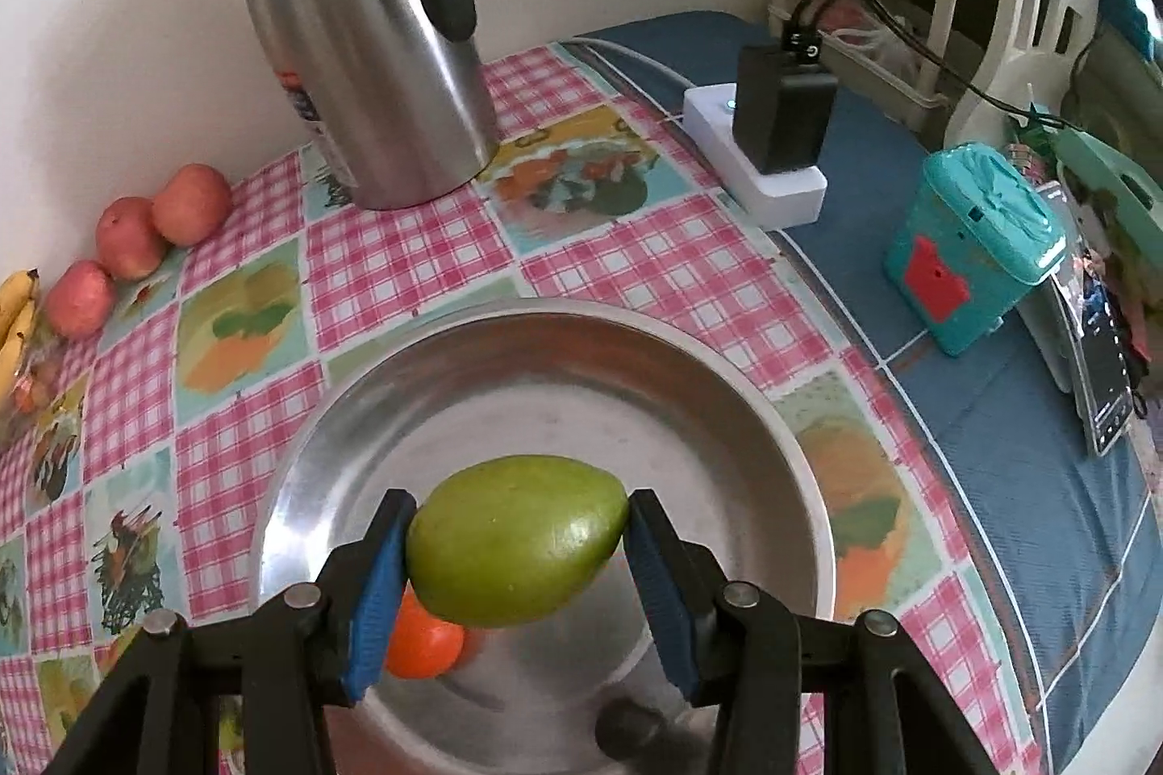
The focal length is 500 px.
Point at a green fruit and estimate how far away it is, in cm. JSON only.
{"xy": [510, 535], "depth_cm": 9.8}
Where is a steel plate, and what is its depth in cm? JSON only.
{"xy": [484, 760], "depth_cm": 15.9}
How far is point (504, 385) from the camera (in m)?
0.23
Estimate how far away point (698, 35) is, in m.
0.37
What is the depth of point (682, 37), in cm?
36.7
